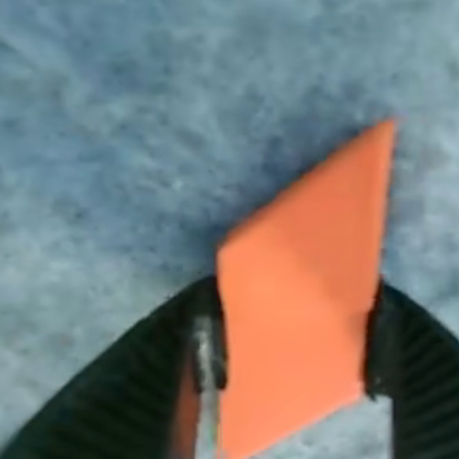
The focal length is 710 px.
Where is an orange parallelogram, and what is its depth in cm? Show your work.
Pixel: (321, 222)
Edge pixels: (217, 283), (375, 301)
Span in pixels = sqrt((375 - 217)**2 + (301 - 283)**2) = 159 px
True span ~ 2.5 cm
Distance from the camera = focal length * true span / span in pixels = 710 * 2.5 / 159 = 11.2 cm
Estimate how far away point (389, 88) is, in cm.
10.4
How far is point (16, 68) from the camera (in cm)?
10.6
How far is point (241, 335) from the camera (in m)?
0.11
